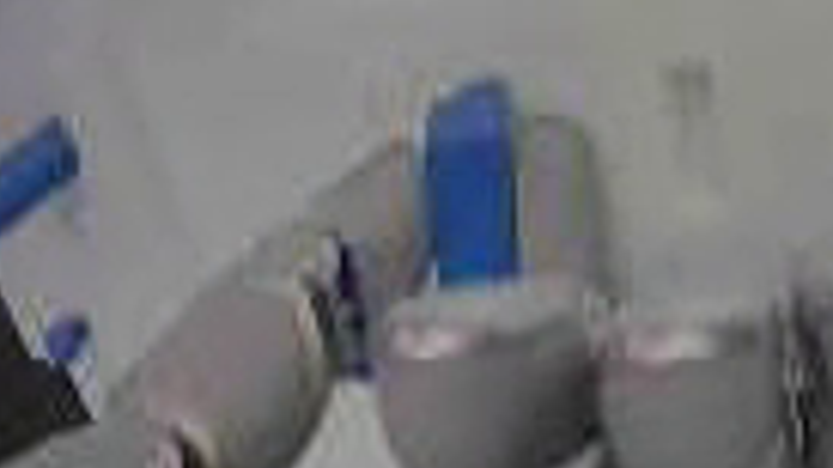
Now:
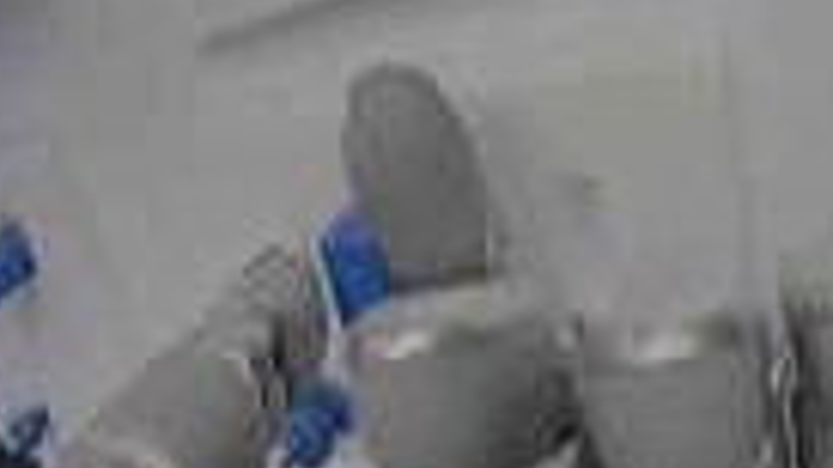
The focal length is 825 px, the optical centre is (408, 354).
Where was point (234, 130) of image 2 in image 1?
[307, 14]
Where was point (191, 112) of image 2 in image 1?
out of view
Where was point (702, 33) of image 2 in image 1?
out of view
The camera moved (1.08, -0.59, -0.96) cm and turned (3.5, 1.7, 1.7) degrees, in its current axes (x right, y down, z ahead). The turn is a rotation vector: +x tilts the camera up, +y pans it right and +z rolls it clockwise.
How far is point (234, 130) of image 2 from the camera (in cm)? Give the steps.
Match in image 1: (307, 14)
Lens distortion: too large to triangulate
Estimated depth ≈ 17.1 cm
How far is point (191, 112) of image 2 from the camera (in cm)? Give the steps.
Match in image 1: out of view, so can't triangulate
Estimated depth ≈ 18.1 cm
